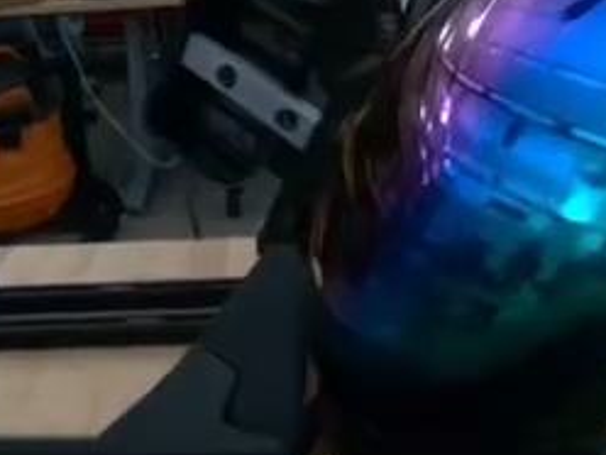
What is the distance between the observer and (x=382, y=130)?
7.6cm

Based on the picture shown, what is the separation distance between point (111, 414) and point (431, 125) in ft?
1.863

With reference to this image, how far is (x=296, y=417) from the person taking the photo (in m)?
0.065

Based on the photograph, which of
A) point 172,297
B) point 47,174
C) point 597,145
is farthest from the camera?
point 47,174

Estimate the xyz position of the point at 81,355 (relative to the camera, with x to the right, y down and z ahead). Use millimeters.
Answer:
(-185, 106, 660)

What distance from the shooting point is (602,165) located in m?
0.061

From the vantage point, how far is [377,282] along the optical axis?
0.241 feet

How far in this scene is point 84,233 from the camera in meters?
2.657

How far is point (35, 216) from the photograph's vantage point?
2.622 metres

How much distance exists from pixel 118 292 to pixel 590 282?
69.2cm

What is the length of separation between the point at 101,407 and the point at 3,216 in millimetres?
2157

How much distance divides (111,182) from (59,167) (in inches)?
12.06

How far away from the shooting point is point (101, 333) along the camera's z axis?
676mm

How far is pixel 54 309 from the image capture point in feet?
2.305

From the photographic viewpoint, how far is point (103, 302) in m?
0.710

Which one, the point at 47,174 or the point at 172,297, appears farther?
the point at 47,174

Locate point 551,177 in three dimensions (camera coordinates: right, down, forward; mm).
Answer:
(19, -4, 63)

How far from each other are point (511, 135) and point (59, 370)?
2.064 feet

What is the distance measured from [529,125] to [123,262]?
74.2cm

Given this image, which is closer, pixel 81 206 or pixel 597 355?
pixel 597 355

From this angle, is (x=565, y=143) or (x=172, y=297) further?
(x=172, y=297)

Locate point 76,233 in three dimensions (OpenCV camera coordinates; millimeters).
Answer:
(-768, 20, 2652)

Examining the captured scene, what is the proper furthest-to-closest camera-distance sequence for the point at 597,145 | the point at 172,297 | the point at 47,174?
the point at 47,174
the point at 172,297
the point at 597,145
